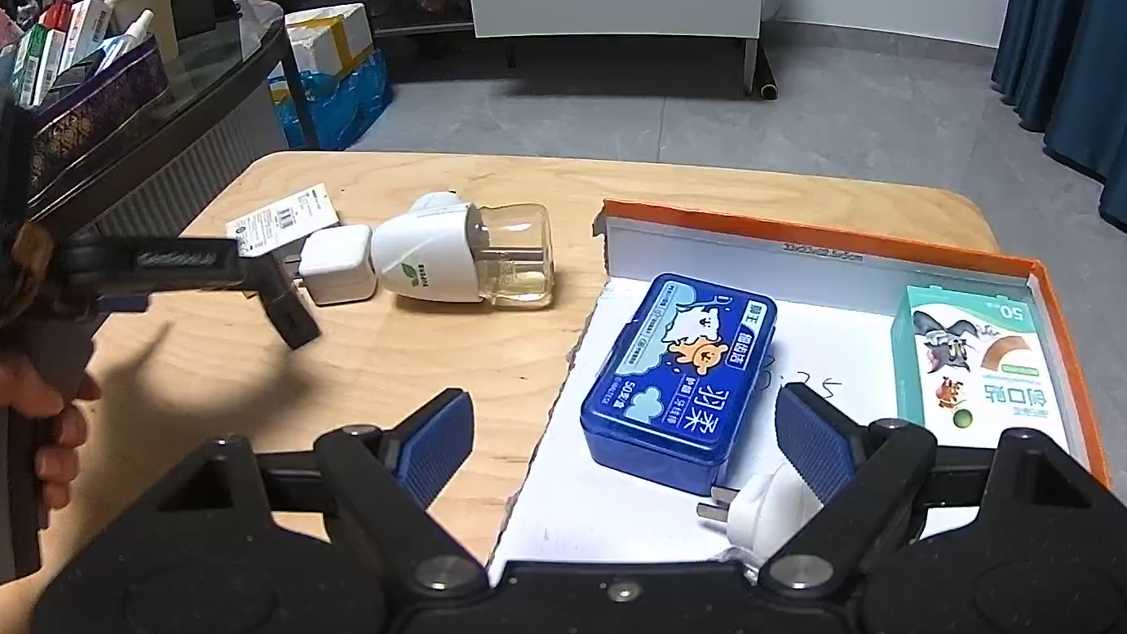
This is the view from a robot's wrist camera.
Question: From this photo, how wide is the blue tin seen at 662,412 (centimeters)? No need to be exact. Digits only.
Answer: 6

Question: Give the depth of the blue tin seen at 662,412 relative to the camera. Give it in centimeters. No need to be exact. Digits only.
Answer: 22

